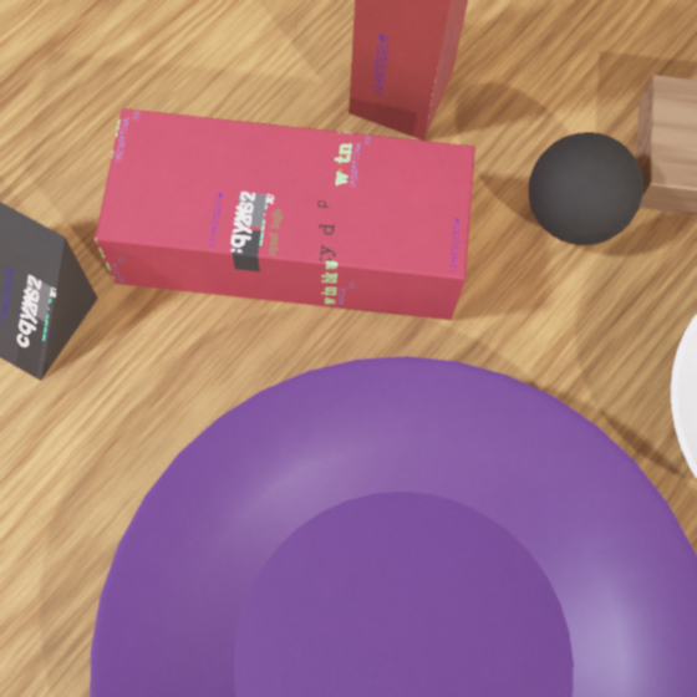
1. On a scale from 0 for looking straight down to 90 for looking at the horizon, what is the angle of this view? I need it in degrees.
About 19°.
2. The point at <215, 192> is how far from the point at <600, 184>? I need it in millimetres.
About 128 mm.
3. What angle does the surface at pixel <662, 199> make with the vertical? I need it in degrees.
About 0°.
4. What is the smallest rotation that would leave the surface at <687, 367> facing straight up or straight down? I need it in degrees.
About 43°.
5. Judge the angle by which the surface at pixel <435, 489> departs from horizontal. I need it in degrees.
About 21°.
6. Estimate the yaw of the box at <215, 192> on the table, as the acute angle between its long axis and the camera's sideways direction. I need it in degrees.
About 6°.
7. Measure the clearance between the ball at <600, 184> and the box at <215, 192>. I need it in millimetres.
About 22 mm.
